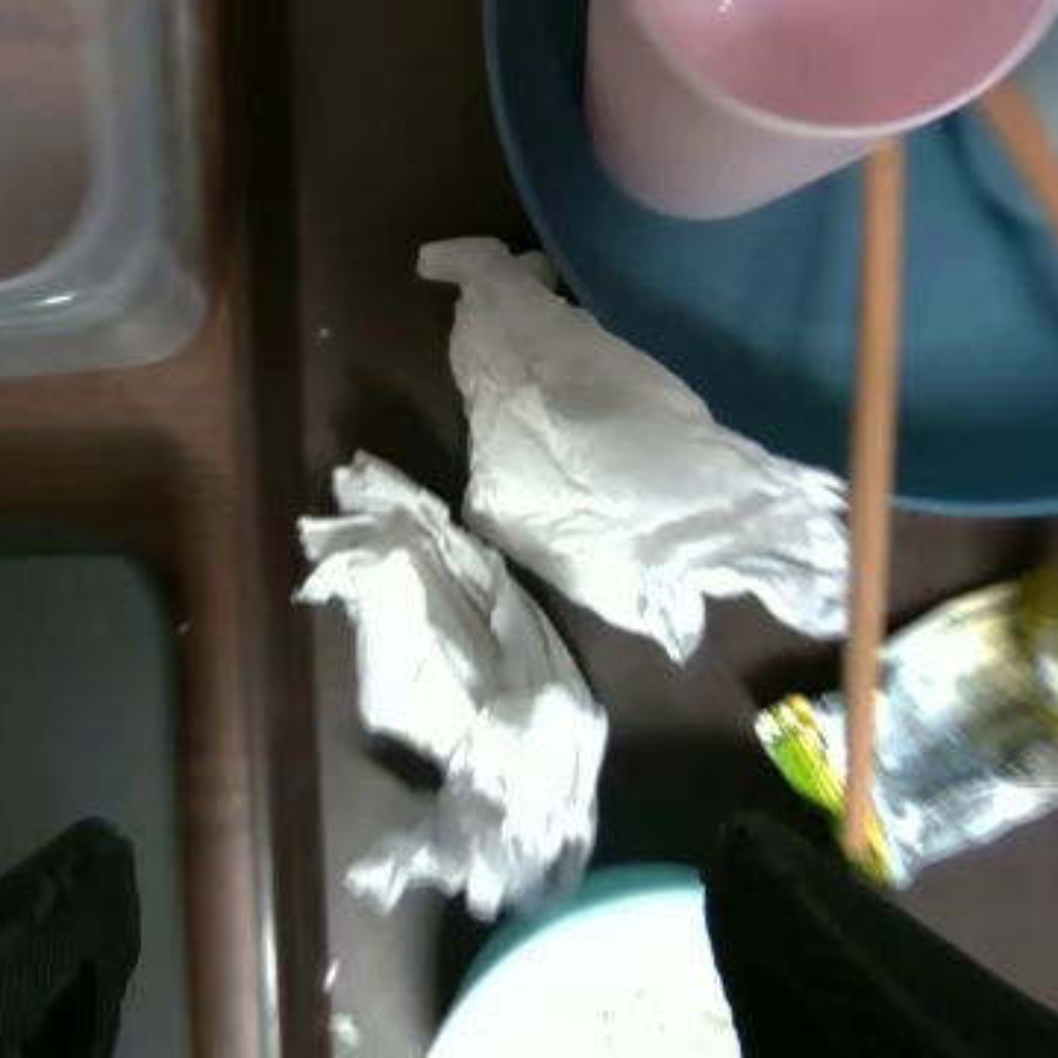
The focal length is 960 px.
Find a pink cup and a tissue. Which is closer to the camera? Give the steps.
Pink cup: pixel (747, 89), depth ≈ 15.3 cm
Tissue: pixel (650, 512), depth ≈ 20.8 cm
Compare the depths: 15.3 < 20.8
Closer: pink cup
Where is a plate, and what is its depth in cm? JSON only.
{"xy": [1035, 436], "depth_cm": 21.6}
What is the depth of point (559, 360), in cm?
19.4
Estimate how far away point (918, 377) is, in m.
0.233
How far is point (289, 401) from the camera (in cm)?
23.5
